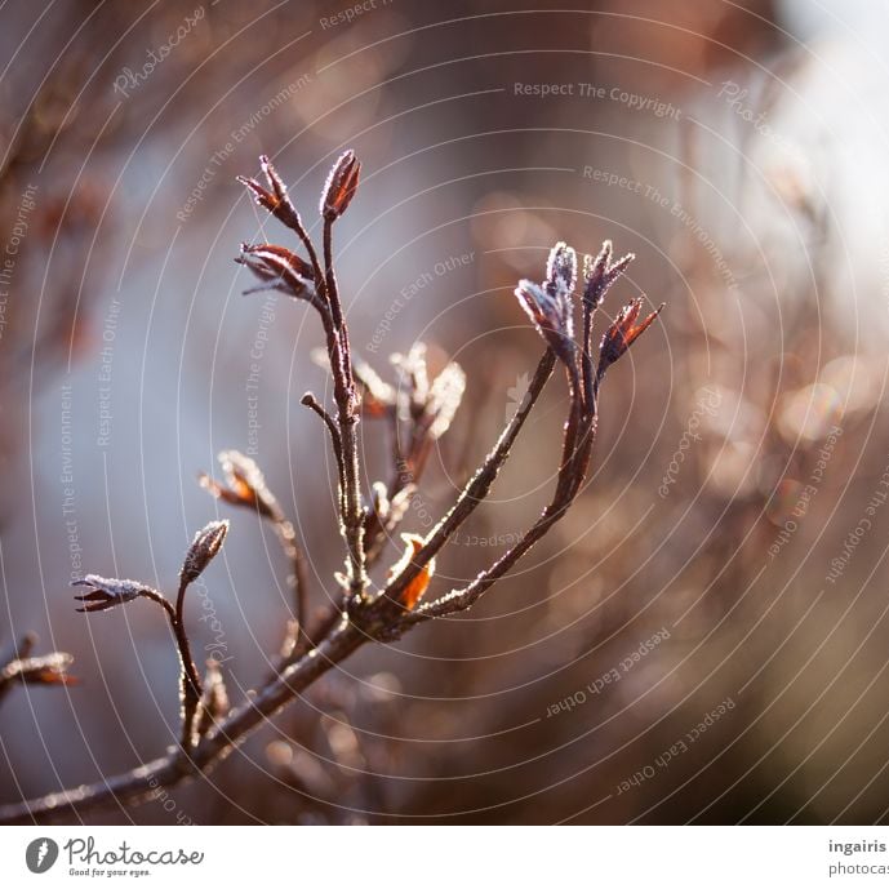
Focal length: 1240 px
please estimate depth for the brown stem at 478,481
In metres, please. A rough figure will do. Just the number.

0.16

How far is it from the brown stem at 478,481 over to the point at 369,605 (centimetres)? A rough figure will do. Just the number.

2

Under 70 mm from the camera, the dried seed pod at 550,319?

No.

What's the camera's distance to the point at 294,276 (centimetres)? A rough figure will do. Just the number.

16

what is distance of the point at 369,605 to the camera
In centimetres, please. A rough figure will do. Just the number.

16

